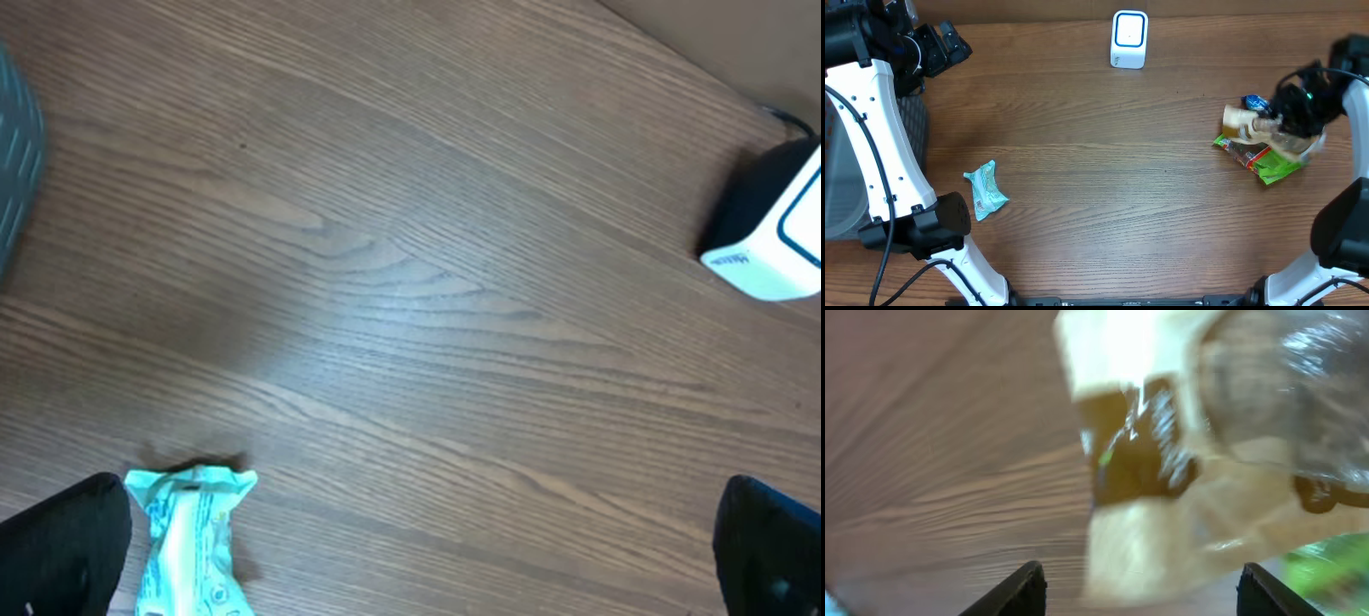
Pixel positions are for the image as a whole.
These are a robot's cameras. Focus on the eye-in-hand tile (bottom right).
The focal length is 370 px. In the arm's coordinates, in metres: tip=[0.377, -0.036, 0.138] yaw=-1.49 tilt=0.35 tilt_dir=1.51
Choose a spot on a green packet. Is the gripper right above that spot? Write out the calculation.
Green packet: pixel (1357, 567)
Spot straight below the gripper: (1223, 422)
Offset right in the image ≈ 0.089 m
Offset up in the image ≈ -0.082 m
Image right, in the arm's axes = (cos(yaw), sin(yaw)) = (cos(-1.49), sin(-1.49)) = (0.081, -0.997)
Image up, in the arm's axes = (-sin(yaw), cos(yaw)) = (0.997, 0.081)
Move = offset right × image right + offset up × image up = 0.089 × (0.081, -0.997) + (-0.082) × (0.997, 0.081) = (-0.075, -0.095) m
Target = tip + move = (0.377, -0.036) + (-0.075, -0.095) = (0.302, -0.131) m
Length of the move = √((-0.075)² + (-0.095)²) = 0.121 m
Lined up (within 0.02 m)? 0.121 ≥ 0.02, so no
